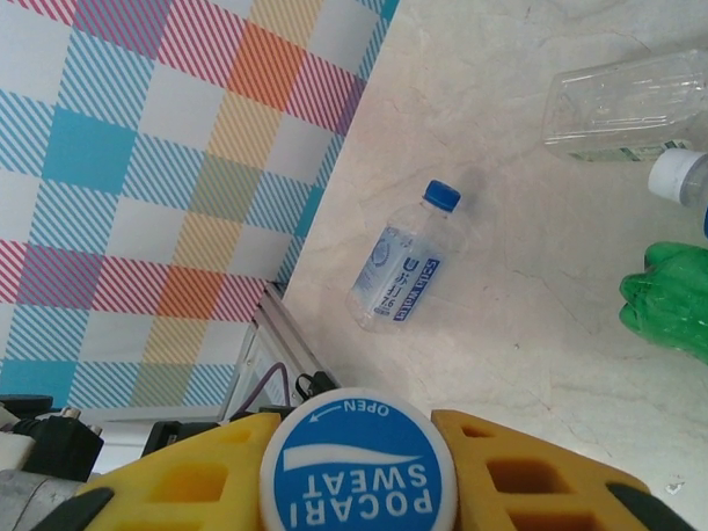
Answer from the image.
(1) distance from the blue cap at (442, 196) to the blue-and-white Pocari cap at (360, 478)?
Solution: 37.8 cm
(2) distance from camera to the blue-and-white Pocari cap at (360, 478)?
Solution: 6.6 cm
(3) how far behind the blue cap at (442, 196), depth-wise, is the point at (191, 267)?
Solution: 25.1 cm
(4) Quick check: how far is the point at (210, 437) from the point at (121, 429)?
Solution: 44.0 cm
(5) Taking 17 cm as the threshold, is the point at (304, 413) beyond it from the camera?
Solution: No
